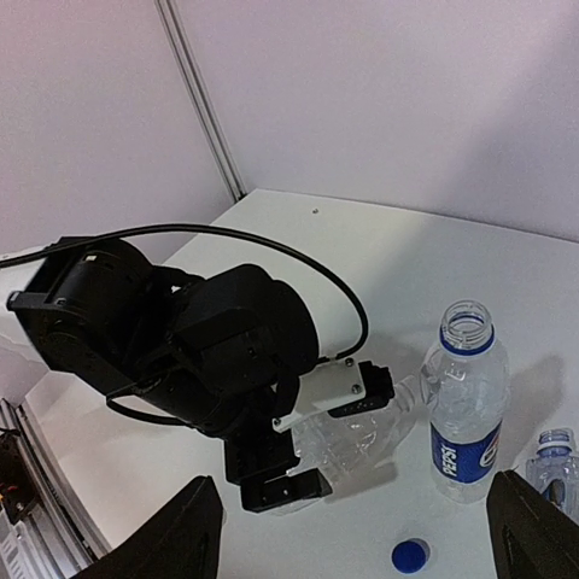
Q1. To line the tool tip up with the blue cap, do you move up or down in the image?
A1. down

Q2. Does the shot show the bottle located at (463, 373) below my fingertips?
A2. no

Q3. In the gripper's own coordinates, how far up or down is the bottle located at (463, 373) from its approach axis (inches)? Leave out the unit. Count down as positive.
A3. 2.0

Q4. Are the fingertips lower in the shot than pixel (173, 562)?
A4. no

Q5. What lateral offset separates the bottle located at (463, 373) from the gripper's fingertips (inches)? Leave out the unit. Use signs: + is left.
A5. -2.5

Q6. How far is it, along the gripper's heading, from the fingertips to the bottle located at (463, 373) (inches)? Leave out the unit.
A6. 4.7

